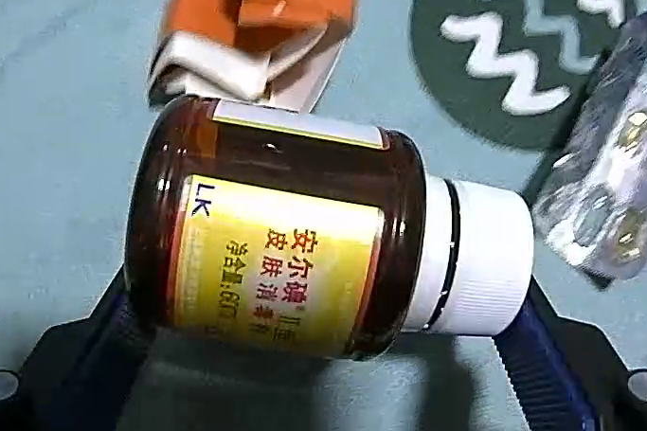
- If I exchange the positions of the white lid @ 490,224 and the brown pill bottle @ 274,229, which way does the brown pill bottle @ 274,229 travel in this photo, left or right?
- Right.
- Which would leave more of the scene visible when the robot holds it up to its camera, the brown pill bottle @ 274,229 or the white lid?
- The white lid.
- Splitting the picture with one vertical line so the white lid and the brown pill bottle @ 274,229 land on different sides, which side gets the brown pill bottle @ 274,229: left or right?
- Left.
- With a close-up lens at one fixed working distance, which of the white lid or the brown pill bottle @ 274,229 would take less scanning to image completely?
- The white lid.
